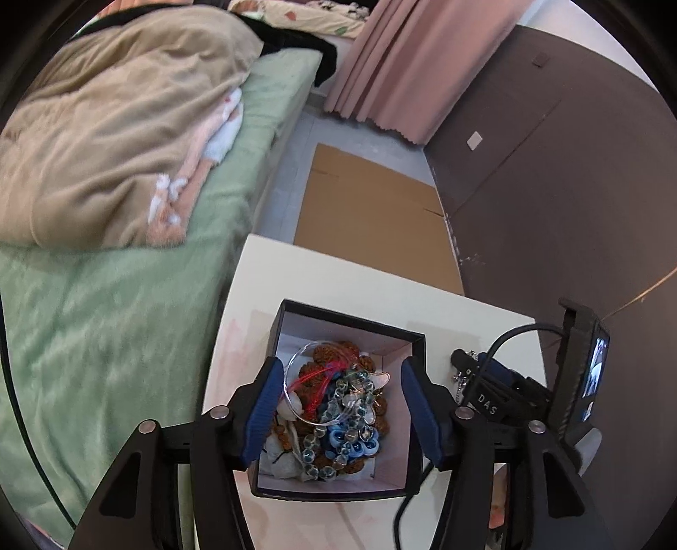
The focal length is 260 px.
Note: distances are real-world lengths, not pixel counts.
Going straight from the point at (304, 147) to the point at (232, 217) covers 99.4 centimetres.
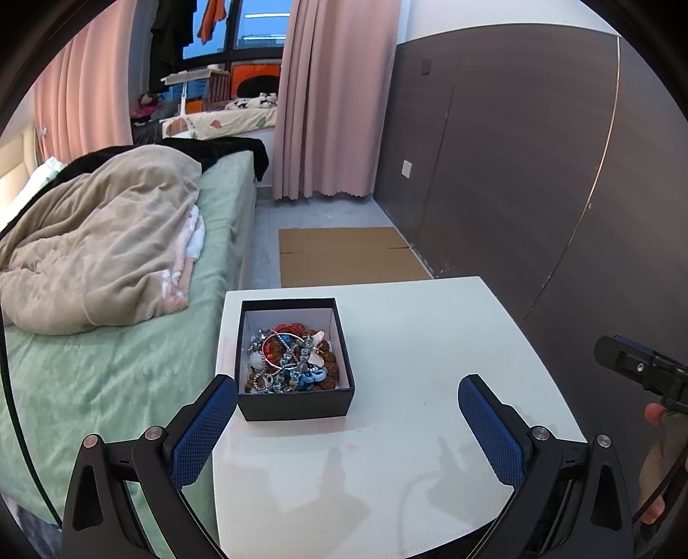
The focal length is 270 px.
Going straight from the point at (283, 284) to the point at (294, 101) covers 105.8 centimetres.
